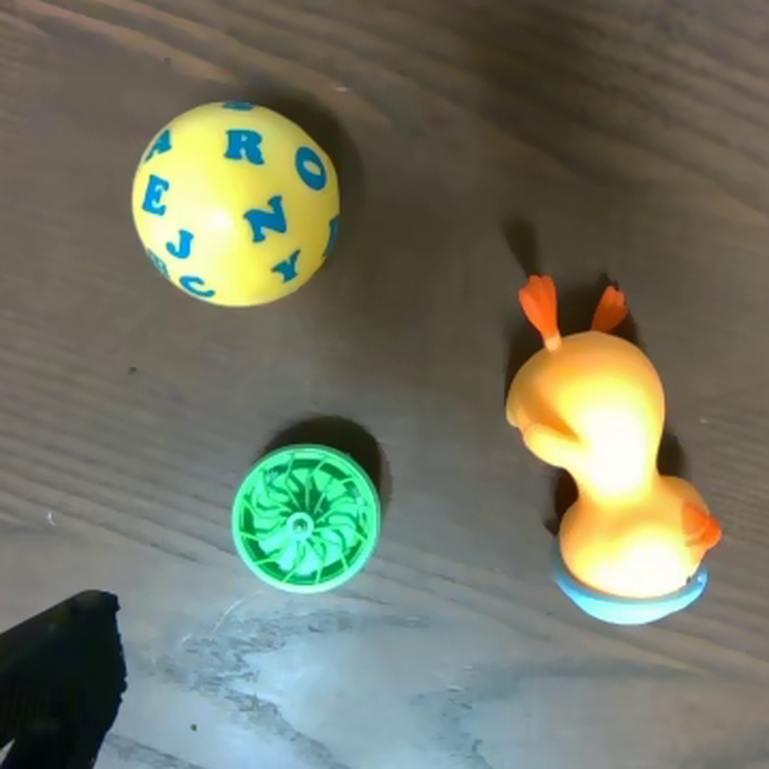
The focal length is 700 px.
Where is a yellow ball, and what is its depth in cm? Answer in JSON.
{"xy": [236, 180], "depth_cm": 20.2}
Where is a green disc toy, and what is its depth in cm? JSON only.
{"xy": [306, 503], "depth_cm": 24.0}
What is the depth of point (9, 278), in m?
0.258
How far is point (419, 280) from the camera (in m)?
0.270
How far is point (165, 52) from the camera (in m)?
0.265
